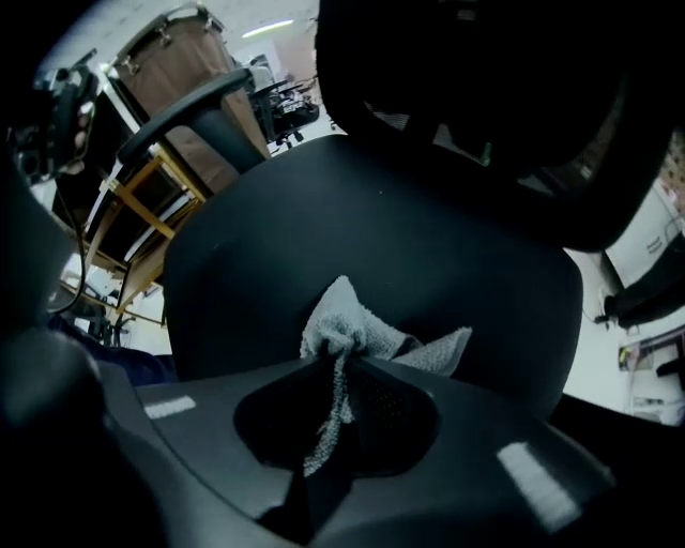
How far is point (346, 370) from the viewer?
97mm
